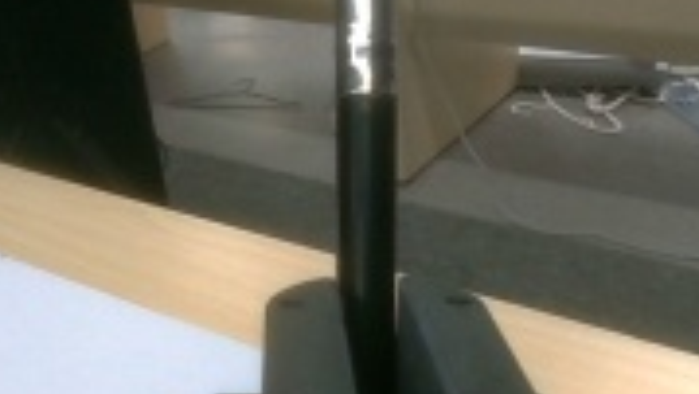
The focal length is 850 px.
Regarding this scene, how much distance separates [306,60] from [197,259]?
6.208 feet

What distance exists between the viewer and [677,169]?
1674mm

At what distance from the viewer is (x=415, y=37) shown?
1480 millimetres

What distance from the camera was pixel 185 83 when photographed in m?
2.195

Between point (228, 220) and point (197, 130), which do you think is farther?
point (197, 130)

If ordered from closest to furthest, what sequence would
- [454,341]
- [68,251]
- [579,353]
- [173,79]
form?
1. [454,341]
2. [579,353]
3. [68,251]
4. [173,79]

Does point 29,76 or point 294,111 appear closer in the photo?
point 29,76

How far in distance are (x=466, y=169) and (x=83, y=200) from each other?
128.7cm

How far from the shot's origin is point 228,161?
5.986 ft

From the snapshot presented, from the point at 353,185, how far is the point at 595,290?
1353mm

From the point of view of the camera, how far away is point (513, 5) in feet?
4.465

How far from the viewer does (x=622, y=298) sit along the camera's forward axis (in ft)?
4.454

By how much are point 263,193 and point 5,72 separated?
58.2cm

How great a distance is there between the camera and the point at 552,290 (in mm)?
1386

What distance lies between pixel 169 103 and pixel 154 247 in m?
1.728

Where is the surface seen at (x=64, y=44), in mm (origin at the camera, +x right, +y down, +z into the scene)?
(-412, -218, 1229)

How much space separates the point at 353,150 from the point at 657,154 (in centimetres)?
174.4

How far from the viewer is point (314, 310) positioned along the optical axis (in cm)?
9.4

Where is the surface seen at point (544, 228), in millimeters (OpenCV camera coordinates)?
(341, 58, 1526)

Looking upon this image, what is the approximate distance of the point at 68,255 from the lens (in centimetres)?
43.1

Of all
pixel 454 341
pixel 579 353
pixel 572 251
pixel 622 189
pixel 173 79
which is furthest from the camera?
pixel 173 79

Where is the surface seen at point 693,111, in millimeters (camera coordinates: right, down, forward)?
(720, -176, 1869)

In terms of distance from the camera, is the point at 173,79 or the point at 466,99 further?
the point at 173,79
